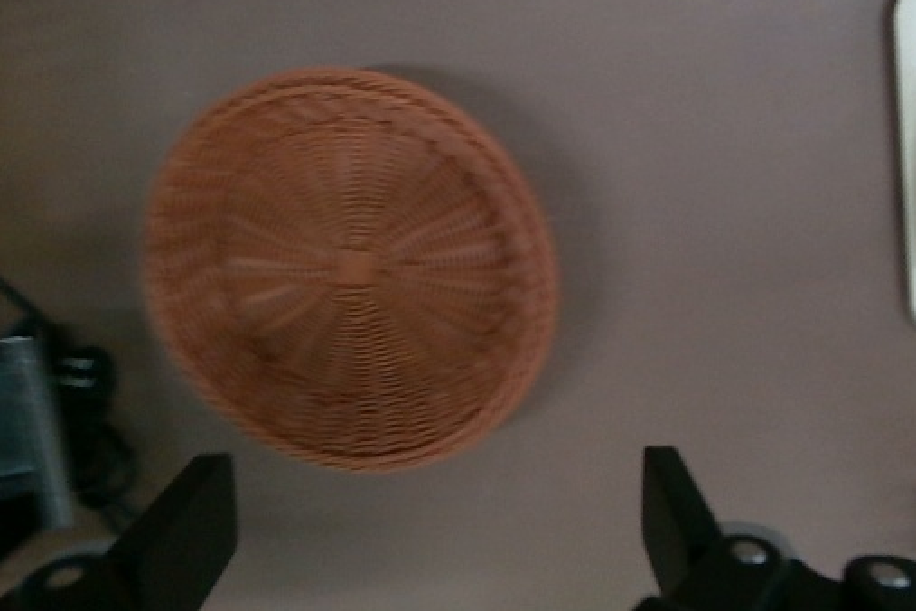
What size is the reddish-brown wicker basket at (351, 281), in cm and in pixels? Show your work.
Real span ≈ 29.0 cm
Opposite edges: (183, 138), (520, 400)
Span in the image = √((520 - 183)² + (400 - 138)²) = 427 px
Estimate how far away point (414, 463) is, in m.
0.515
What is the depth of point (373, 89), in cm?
45.1
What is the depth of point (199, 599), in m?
0.125
